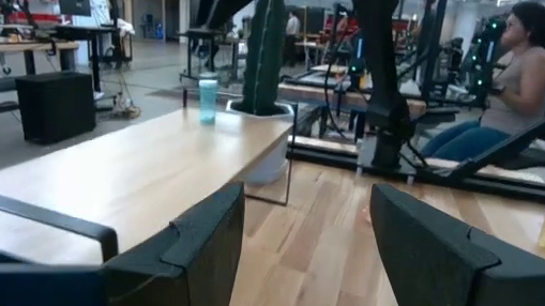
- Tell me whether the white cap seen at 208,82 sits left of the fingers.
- Yep
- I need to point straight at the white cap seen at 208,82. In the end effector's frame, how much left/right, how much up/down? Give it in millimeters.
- Left: 121mm, down: 41mm
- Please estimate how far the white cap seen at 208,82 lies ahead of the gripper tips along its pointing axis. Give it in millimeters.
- 410mm
